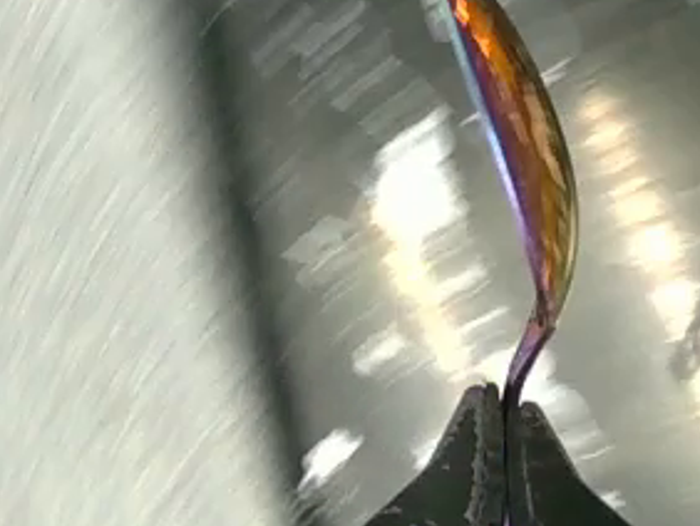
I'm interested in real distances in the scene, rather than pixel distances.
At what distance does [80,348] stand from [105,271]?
0.037 metres

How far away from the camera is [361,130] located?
0.804 ft

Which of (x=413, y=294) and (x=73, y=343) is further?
(x=73, y=343)

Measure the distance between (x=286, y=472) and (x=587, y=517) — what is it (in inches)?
8.93

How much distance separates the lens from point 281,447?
1.010 feet

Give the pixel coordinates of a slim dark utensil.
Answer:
(520,182)

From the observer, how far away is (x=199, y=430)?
1.061 ft

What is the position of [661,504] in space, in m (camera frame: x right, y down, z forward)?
(0.081, 0.063, 0.242)

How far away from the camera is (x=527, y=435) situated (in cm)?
11.9

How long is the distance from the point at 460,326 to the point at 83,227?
0.126 m

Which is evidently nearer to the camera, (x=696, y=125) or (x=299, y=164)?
(x=696, y=125)

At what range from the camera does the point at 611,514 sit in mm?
92

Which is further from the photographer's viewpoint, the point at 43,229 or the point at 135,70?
the point at 43,229

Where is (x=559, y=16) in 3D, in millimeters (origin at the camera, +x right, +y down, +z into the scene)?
(45, -53, 205)

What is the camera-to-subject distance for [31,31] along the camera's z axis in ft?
0.948

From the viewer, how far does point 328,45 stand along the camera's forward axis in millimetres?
240

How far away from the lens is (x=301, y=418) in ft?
0.979

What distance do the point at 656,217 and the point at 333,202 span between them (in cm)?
8.7
